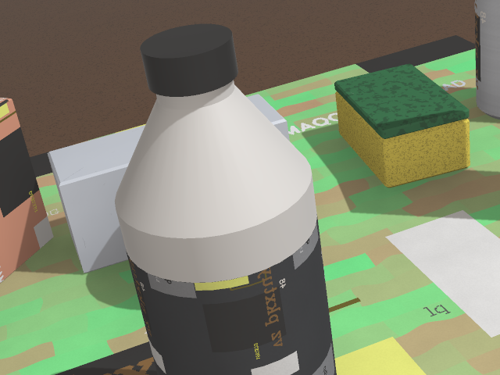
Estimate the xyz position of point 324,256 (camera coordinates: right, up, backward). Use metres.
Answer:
(0.040, -0.037, -0.469)

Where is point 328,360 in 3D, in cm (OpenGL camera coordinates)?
(3.0, -6.5, -32.7)

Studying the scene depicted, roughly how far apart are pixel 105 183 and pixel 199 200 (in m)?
0.203

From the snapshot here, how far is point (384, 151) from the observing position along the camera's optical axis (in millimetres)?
508

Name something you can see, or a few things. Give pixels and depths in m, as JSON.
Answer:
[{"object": "sponge", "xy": [403, 125], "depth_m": 0.504}]

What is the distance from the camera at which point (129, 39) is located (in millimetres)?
3133

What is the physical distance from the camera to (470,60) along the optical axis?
67.2 centimetres

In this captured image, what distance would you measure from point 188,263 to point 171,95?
2.13 inches

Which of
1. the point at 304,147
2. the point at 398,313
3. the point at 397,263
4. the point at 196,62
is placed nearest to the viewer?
the point at 196,62

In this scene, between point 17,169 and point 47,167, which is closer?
point 17,169

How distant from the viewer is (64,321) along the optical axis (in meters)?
0.452

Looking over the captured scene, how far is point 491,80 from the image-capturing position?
56.6cm

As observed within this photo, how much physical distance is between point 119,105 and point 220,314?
2.367 meters

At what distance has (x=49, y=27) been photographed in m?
3.394

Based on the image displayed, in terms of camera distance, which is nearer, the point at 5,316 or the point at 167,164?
the point at 167,164

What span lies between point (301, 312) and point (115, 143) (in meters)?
0.224

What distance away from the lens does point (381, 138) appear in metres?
0.508

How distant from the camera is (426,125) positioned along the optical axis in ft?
1.662
